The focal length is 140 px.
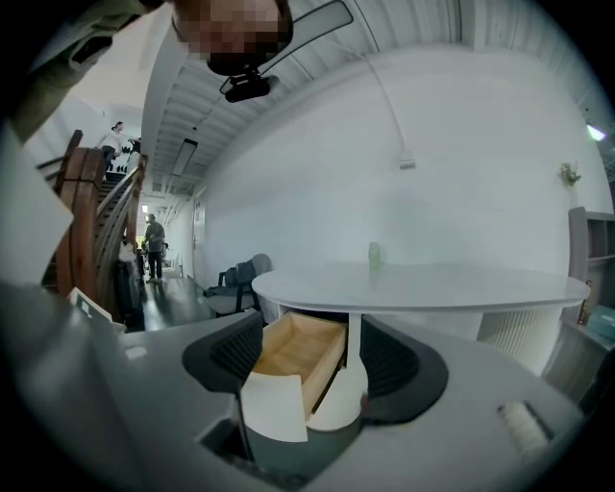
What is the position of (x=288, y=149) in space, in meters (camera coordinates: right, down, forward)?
(-0.182, -0.829, 1.129)

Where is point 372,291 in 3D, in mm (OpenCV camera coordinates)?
(161, 123, 344)

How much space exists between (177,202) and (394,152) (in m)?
5.213

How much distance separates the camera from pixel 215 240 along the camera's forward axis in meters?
1.973

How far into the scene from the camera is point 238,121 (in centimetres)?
149.8

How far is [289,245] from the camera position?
112.2cm

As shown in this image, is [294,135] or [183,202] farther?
[183,202]

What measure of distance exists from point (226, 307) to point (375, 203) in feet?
3.914

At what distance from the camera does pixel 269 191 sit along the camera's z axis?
49.57 inches

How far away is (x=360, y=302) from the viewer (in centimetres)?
28.4

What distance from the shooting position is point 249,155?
1.486 meters

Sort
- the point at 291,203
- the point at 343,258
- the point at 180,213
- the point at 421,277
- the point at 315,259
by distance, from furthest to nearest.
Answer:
the point at 180,213 > the point at 291,203 > the point at 315,259 > the point at 343,258 > the point at 421,277

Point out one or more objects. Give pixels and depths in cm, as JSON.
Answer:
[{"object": "drawer", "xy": [300, 347], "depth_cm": 44.0}]

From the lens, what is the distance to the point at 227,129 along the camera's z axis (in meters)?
1.592

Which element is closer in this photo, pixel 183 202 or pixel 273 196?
pixel 273 196

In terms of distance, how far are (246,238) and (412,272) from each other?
4.804 feet

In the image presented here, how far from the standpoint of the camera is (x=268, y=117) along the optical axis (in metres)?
1.320

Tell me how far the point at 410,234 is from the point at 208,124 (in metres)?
2.616
